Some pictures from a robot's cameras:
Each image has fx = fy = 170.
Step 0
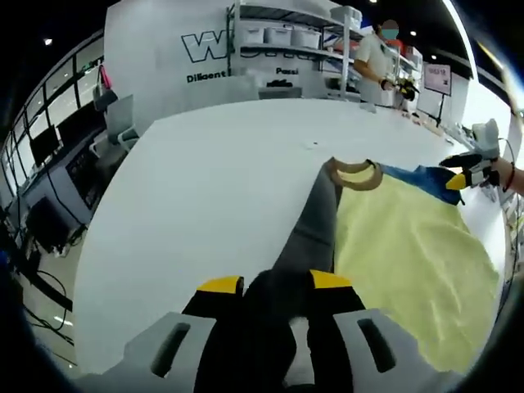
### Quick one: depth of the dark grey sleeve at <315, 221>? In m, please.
0.172

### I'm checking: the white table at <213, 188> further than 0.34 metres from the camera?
no

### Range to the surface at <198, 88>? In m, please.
0.778

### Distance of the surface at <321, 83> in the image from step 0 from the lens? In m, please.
1.711

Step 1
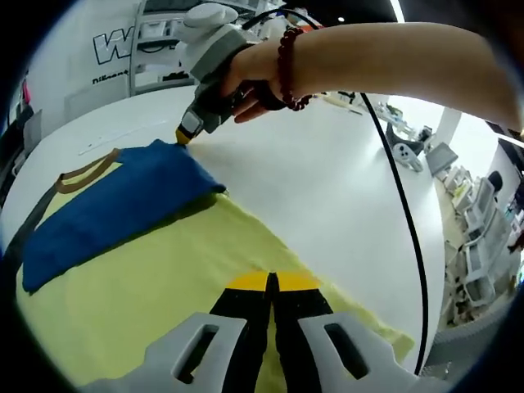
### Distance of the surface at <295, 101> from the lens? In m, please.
0.122

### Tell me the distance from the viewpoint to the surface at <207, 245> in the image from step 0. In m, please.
0.177

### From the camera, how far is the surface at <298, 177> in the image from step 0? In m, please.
0.271

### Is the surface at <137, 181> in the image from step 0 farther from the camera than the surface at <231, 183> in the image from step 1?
yes

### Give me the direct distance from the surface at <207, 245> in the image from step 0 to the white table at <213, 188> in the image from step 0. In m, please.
0.101

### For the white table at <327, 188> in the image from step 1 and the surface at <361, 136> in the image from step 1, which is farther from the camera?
surface at <361, 136> in the image from step 1

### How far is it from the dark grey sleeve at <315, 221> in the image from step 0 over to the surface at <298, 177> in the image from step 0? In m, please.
0.113

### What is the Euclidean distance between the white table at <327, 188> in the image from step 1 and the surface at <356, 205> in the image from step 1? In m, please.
0.043

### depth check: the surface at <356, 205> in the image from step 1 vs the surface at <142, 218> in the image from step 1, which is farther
surface at <356, 205> in the image from step 1

